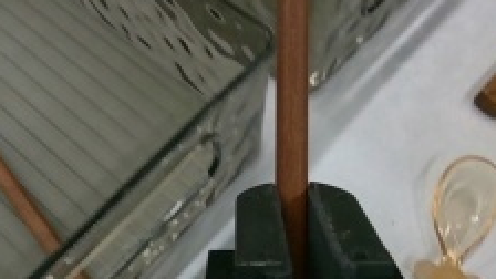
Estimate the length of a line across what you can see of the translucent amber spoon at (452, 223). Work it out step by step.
Physical span ~ 2.5 cm
Opposite edges: (432, 218), (486, 232)
Apparent span = sqrt((486 - 432)**2 + (232 - 218)**2) = 56 px
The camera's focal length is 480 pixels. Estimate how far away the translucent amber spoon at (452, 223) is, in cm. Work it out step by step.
Depth = focal length * physical span / apparent span = 480 * 2.5 / 56 = 21.4 cm
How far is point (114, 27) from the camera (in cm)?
25.0
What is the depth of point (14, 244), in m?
0.208
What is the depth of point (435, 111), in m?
0.239
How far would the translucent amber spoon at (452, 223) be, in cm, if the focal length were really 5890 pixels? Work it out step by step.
Depth = focal length * physical span / apparent span = 5890 * 2.5 / 56 = 262.9 cm
